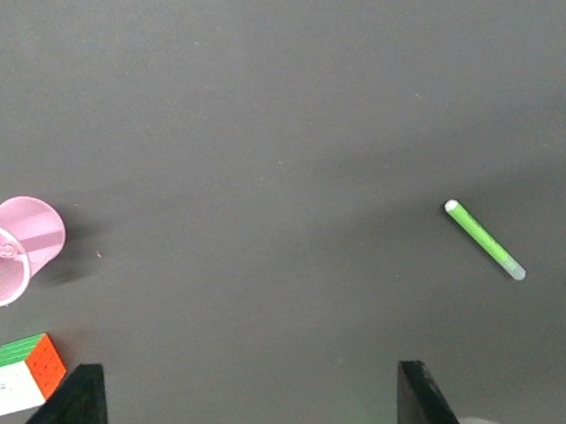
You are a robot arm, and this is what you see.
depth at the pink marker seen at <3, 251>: 0.461 metres
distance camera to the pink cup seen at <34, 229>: 0.510 metres
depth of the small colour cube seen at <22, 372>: 0.549 metres
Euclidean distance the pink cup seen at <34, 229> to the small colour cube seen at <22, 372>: 0.167 metres
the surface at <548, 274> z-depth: 0.589 metres
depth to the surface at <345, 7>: 0.496 metres
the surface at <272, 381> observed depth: 0.631 metres
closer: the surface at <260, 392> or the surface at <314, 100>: the surface at <314, 100>
